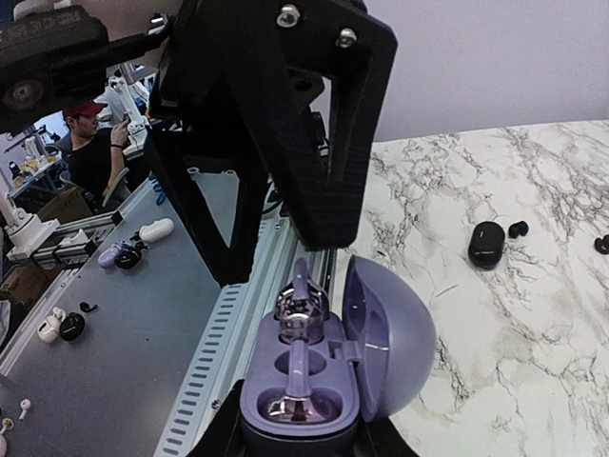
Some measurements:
Which is closer: the spot at pixel (64, 174), the spot at pixel (477, 216)?
spot at pixel (477, 216)
Which is closer: the spot at pixel (348, 90), the spot at pixel (223, 302)?
spot at pixel (348, 90)
Which is closer: the spot at pixel (135, 220), the spot at pixel (68, 71)?
spot at pixel (68, 71)
